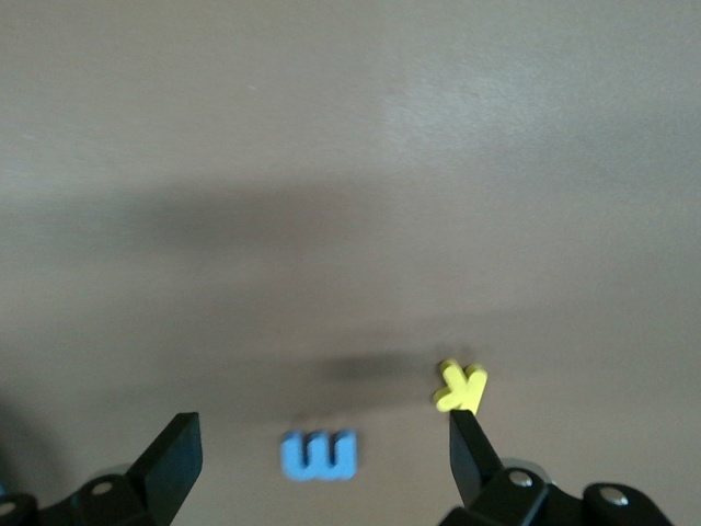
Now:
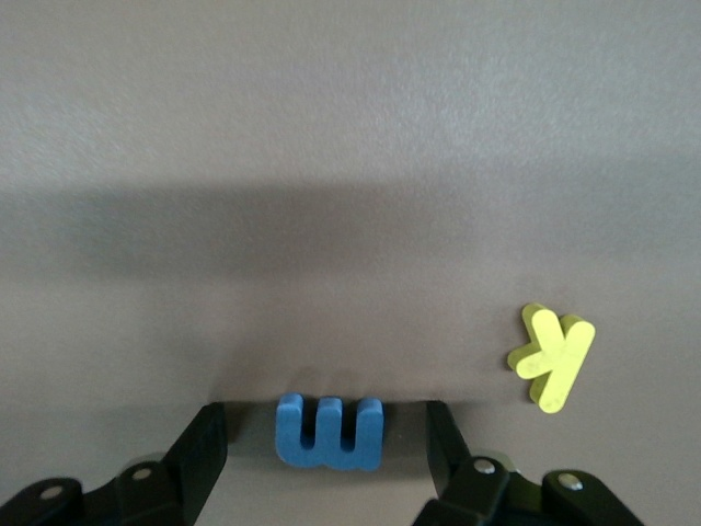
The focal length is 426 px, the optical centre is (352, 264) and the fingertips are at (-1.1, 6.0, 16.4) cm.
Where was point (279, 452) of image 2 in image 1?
[284, 471]
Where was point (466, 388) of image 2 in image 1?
[408, 418]
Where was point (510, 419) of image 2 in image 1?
[438, 439]
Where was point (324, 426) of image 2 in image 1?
[315, 452]
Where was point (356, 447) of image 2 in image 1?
[337, 464]
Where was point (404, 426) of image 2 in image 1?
[370, 446]
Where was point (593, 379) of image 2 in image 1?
[489, 409]
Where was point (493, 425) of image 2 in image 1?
[428, 442]
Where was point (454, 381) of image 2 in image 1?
[399, 414]
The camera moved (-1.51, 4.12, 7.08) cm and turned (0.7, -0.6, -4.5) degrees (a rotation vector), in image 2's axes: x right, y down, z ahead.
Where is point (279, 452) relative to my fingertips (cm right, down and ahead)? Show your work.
Same point in image 1: (284, 471)
Lens distortion: small
Without the rotation = (284, 471) rotated by (-0.7, 0.6, 4.5) degrees = (272, 471)
Parallax in y = 471 − 452 = 19 px
Pixels from centre = 471 − 264 = 207 px
Depth = (focal length × move down − pixels from centre × move ahead) ÷ parallax = (426 × 4.12 − 207 × 7.08) ÷ 19 = (1755.12 − 1465.56) ÷ 19 = 289.56 ÷ 19 = 15.2 cm
Right of the camera = (x − centre x) × depth ÷ focal length = (279 − 352) × 15.2 ÷ 426 = -2.6 cm
Down from the camera = (y − centre y) × depth ÷ focal length = (452 − 264) × 15.2 ÷ 426 = 6.7 cm
Offset = (right, down, depth) − fingertips = (-2.6, 6.7, 15.2) − (-1.1, 6.0, 16.4) = (-1.5, 0.7, -1.2) cm
Between the fingers? yes
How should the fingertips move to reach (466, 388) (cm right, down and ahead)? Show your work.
Same point in image 1: (408, 418)
Lens distortion: small
Without the rotation = (408, 418) rotated by (-0.7, 0.6, 4.5) degrees = (400, 428)
Parallax in x = 400 − 466 = -66 px
Pixels from centre = 400 − 352 = 48 px
Depth = (focal length × move right − pixels from centre × move ahead) ÷ parallax = (426 × (-1.51) − 48 × 7.08) ÷ (-66) = (-643.26 − 339.84) ÷ (-66) = -983.1 ÷ (-66) = 14.9 cm
Right of the camera = (x − centre x) × depth ÷ focal length = (466 − 352) × 14.9 ÷ 426 = 4.0 cm
Down from the camera = (y − centre y) × depth ÷ focal length = (388 − 264) × 14.9 ÷ 426 = 4.3 cm
Offset = (right, down, depth) − fingertips = (4.0, 4.3, 14.9) − (-1.1, 6.0, 16.4) = (5.1, -1.7, -1.5) cm
Between the fingers? no
